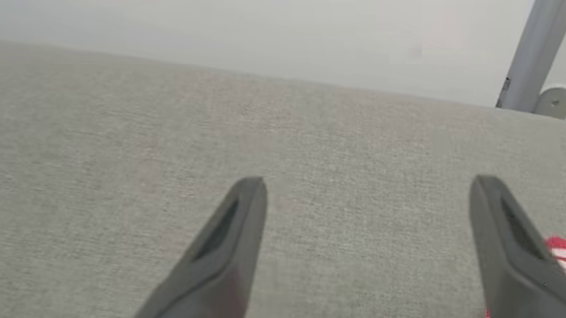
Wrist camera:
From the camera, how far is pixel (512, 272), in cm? Estimated at 8 cm.
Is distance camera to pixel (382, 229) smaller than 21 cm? no
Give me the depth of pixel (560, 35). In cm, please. It's about 52 cm away.
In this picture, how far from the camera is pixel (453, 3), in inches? 18 in, roughly.
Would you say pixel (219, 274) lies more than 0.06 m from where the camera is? yes
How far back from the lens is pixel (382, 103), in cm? I'd say 36 cm.
